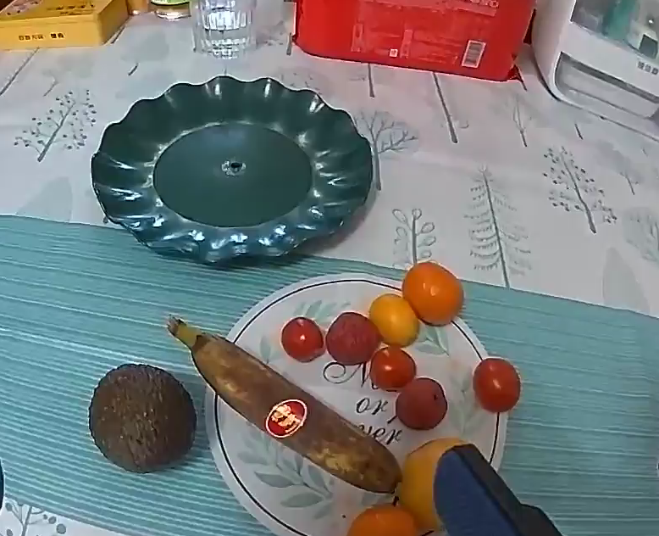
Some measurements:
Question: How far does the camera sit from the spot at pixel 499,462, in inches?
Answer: Depth: 12.5 inches.

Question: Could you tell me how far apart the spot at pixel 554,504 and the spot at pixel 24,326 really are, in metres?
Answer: About 0.393 metres apart.

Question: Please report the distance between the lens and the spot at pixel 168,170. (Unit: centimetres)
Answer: 43.7 centimetres, roughly.

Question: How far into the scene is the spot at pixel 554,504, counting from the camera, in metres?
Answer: Estimated at 0.303 metres.

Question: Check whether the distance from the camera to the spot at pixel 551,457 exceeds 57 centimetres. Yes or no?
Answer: no

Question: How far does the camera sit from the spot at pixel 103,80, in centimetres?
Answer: 53.6 centimetres from the camera.

